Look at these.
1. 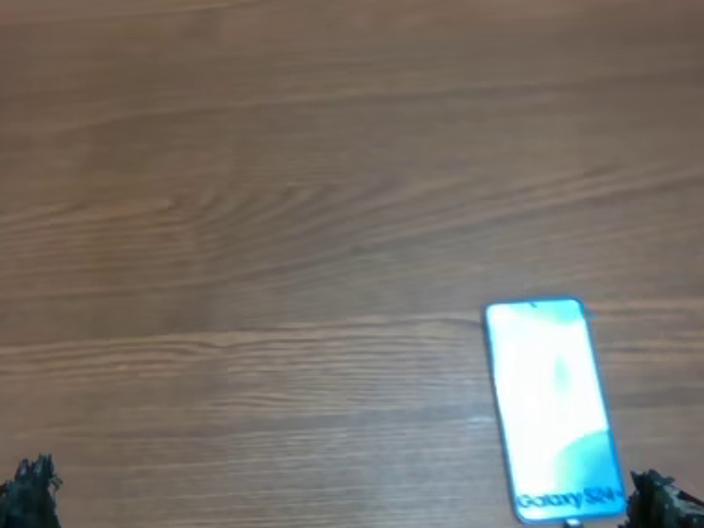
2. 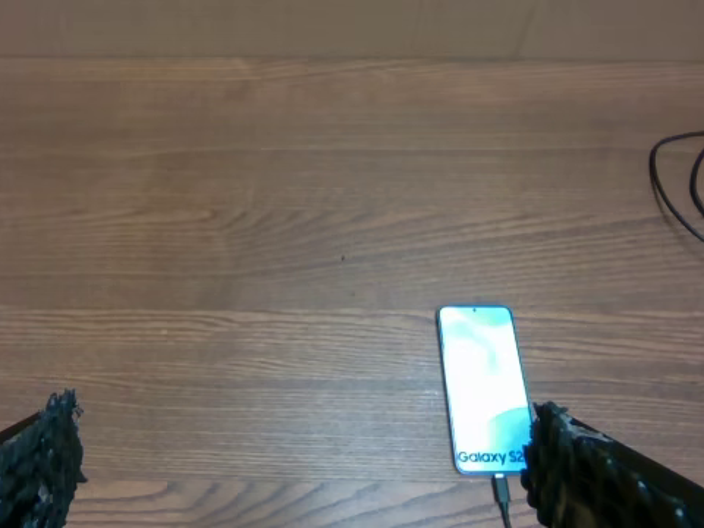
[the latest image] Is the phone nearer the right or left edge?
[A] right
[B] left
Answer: [A]
